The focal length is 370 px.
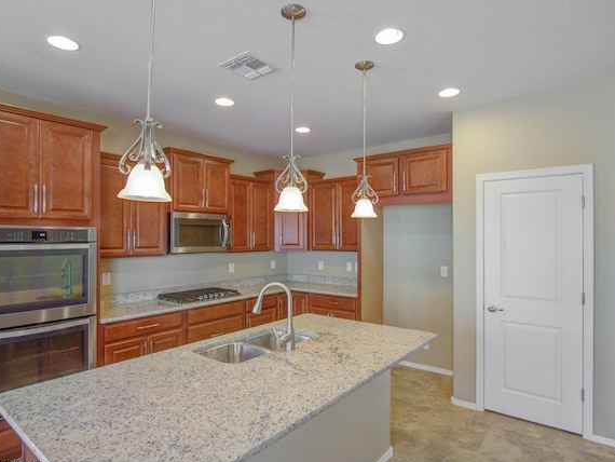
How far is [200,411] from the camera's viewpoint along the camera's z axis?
4.40ft

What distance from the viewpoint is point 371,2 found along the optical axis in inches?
71.1

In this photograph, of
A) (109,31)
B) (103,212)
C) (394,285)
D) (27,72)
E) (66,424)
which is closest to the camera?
(66,424)

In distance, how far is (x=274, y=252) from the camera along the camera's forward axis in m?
5.27

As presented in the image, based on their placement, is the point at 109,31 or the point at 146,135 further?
the point at 109,31

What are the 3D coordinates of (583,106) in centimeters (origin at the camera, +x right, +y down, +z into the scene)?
(208, -94, 280)

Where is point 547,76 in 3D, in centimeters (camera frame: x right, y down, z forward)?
(171, -110, 264)

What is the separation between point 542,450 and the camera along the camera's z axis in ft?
8.76

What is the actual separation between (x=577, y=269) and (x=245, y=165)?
3765 mm

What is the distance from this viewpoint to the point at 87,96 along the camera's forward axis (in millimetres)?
2966

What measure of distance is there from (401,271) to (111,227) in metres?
3.20

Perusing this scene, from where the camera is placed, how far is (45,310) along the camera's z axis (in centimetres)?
260

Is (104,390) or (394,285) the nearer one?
(104,390)

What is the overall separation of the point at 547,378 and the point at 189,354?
2799mm

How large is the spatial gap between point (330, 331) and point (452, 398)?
1767mm

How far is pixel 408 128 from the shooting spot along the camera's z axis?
12.9 feet

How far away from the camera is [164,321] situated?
3331mm

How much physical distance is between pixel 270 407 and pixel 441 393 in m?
2.88

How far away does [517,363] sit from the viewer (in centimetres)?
310

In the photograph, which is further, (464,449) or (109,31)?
(464,449)

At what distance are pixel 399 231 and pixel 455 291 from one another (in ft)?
4.13

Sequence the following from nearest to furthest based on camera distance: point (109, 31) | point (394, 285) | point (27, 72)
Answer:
point (109, 31), point (27, 72), point (394, 285)

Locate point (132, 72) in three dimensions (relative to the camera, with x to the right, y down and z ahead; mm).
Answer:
(-1221, -1100, 2545)
